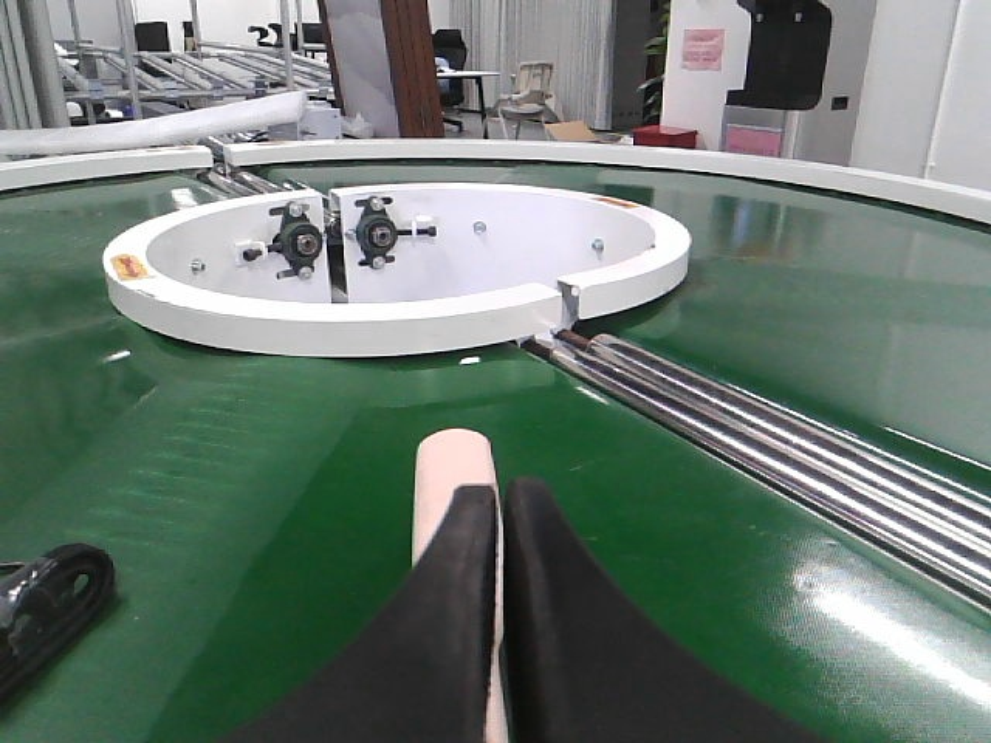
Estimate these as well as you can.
### Moving forward 100 mm along where it's aimed, does the hand stay short of the green conveyor at [242, 483]? Write 1 for yes and 0 for no.
1

### How far must I translate sideways so my jaws align with the green conveyor at [242, 483]? (Unit: mm) Tell me briefly.
148 mm left, more or less.

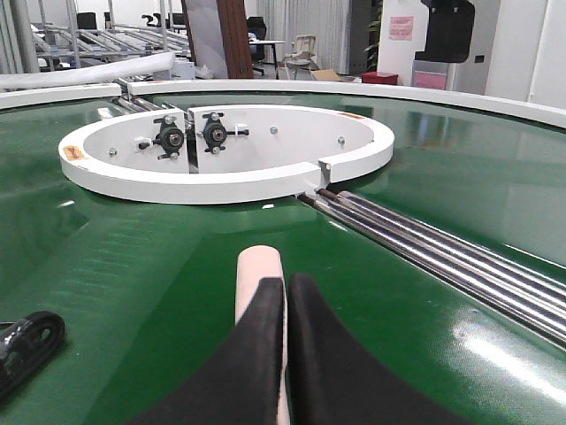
### Moving forward 200 mm along where it's aimed, does the hand stay short of the green conveyor at [138, 276]? Write 1 for yes and 0 for no.
1

### How far must I translate sideways so my jaws align with the green conveyor at [138, 276]? (Unit: mm) Tell me briefly.
148 mm left, more or less.

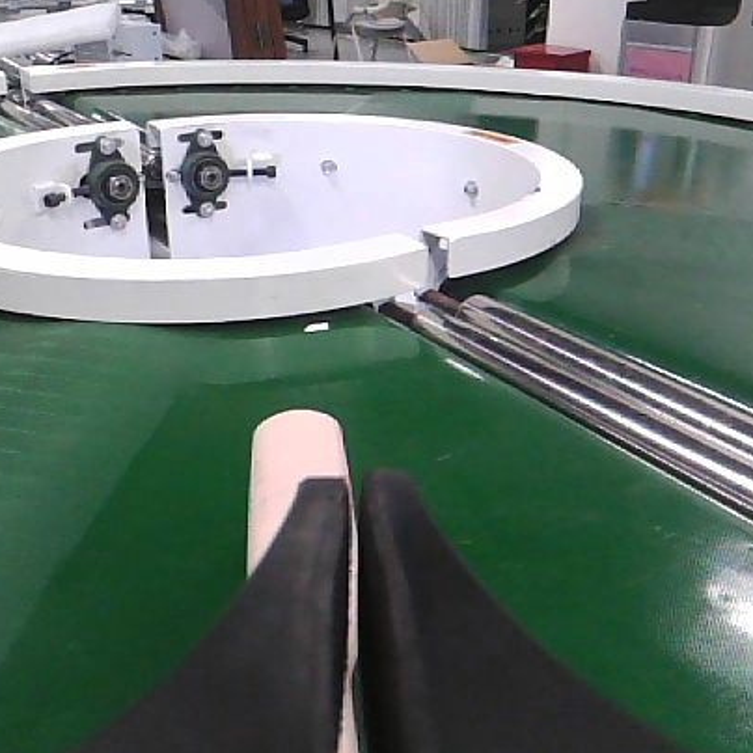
### Moving forward 200 mm along where it's aimed, does the hand stay short of the green conveyor at [40, 472]? Write 1 for yes and 0 for no.
1

### How far must I translate sideways so my jaws align with the green conveyor at [40, 472]? (Unit: mm) Tell me briefly.
150 mm left, more or less.

